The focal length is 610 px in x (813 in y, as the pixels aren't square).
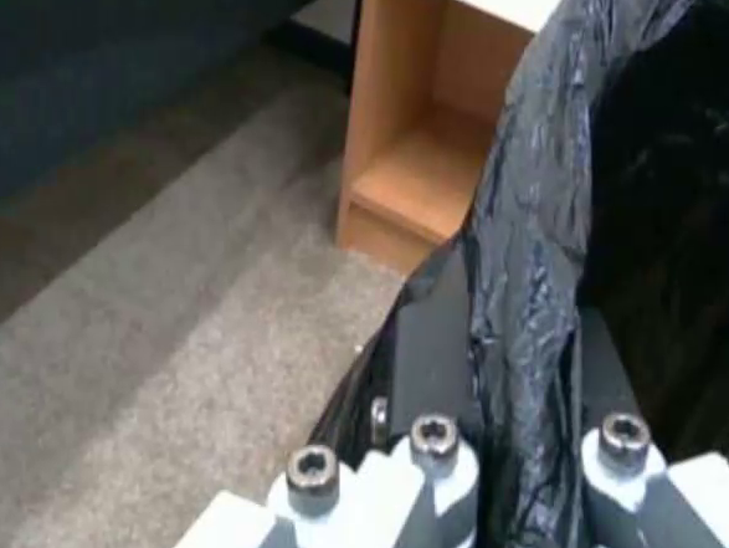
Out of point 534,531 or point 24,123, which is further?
point 24,123

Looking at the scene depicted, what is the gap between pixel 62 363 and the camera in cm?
61.5

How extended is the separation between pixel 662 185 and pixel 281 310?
22.22 inches

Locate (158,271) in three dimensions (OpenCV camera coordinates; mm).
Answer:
(-232, -2, 717)

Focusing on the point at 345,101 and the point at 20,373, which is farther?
the point at 345,101

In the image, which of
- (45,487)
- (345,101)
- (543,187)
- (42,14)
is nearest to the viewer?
(543,187)

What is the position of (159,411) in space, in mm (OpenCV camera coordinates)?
(-192, 98, 595)

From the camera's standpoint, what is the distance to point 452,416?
97 millimetres

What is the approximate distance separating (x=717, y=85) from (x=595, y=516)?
4.78 inches

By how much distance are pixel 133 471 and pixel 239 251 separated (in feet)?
0.869

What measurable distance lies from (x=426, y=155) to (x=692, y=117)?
692 millimetres

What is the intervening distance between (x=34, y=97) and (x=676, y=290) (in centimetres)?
41.8

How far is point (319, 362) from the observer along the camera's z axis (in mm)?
667

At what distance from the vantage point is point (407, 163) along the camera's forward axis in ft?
2.738

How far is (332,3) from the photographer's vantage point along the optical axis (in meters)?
1.141

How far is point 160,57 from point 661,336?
1.542ft

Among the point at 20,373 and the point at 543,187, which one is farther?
the point at 20,373

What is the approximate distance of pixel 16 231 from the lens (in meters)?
0.724

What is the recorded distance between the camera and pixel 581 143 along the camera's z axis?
0.369ft

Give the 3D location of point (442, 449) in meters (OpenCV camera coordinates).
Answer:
(0.012, 0.020, 0.089)

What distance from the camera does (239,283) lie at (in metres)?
0.726

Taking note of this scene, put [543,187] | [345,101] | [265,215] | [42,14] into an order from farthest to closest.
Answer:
[345,101] > [265,215] > [42,14] > [543,187]

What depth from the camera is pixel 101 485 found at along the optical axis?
53.7 centimetres
